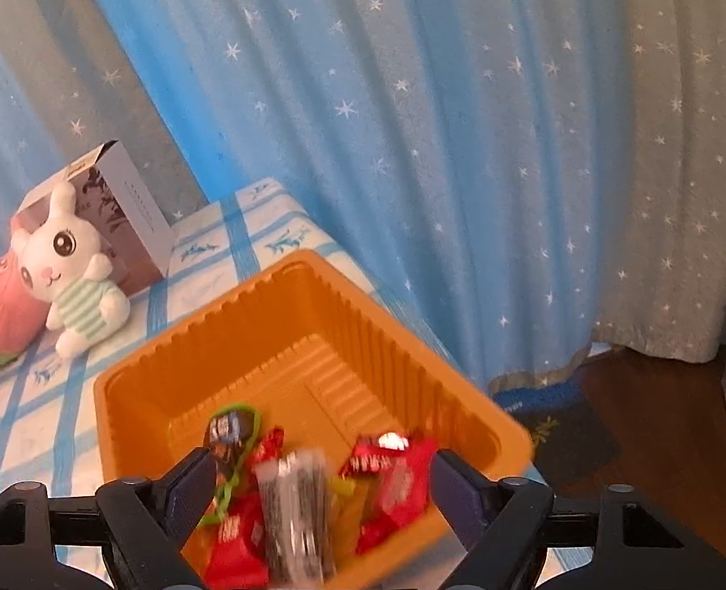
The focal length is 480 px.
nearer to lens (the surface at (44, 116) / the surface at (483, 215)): surface at (44, 116)
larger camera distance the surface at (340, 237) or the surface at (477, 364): surface at (477, 364)
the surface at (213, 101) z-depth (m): 0.712
